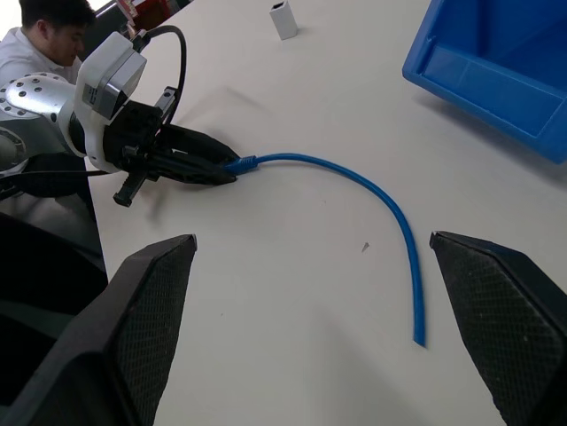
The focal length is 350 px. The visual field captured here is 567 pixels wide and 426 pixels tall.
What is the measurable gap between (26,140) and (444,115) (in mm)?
340

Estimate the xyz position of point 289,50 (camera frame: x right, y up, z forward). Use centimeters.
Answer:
(1.2, 19.0, 40.4)

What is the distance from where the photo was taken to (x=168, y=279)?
0.08 m

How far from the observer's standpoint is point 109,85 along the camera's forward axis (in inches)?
9.07

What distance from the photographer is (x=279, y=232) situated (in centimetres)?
24.3

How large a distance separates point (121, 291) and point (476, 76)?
0.719 ft

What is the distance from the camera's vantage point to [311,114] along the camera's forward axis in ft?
1.02

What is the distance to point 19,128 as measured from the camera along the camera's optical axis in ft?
0.94

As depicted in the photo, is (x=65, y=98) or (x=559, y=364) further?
(x=65, y=98)

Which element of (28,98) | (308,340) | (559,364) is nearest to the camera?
(559,364)

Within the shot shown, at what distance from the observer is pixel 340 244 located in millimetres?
217

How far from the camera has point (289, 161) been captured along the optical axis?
28.4cm

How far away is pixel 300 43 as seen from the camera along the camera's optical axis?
402 millimetres

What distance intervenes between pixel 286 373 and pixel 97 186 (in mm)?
298

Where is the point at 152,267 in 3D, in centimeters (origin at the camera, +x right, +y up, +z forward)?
(-2.7, -1.1, 7.3)

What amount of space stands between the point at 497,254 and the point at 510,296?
11mm

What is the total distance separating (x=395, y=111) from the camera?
10.56 inches

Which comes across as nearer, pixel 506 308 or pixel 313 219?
pixel 506 308

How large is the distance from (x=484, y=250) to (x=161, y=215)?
0.904 feet

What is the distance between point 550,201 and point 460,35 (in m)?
0.12

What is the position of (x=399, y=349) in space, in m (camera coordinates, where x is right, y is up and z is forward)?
(0.058, -0.066, 0.167)

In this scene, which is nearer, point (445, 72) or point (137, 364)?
point (137, 364)

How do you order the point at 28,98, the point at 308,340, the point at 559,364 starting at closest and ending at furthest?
1. the point at 559,364
2. the point at 308,340
3. the point at 28,98
